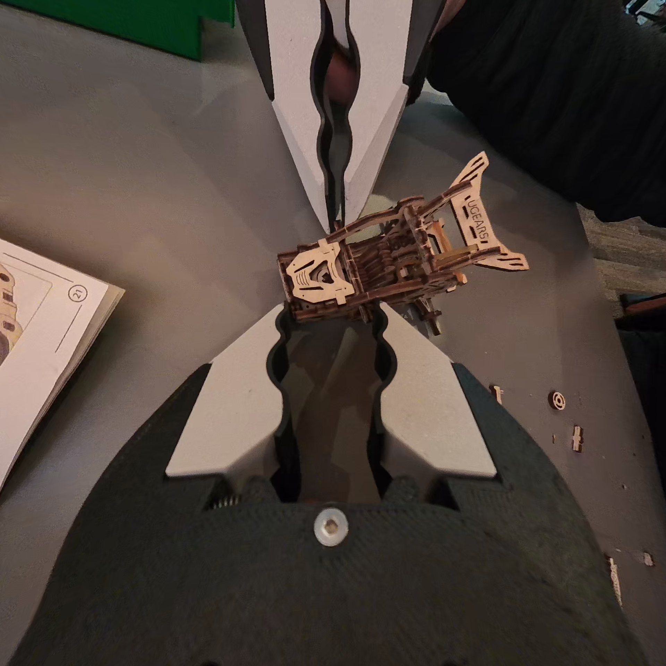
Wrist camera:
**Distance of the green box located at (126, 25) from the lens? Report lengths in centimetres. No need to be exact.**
Looks like 15 centimetres.

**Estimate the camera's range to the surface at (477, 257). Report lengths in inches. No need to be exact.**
That's 5 inches.

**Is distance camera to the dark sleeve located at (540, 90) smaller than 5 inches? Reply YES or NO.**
NO

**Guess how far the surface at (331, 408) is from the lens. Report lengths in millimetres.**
The surface at (331, 408) sits about 150 millimetres away.

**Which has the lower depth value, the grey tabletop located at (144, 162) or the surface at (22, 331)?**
the surface at (22, 331)

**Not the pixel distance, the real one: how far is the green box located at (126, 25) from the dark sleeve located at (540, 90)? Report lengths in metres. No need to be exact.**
About 0.28 metres.

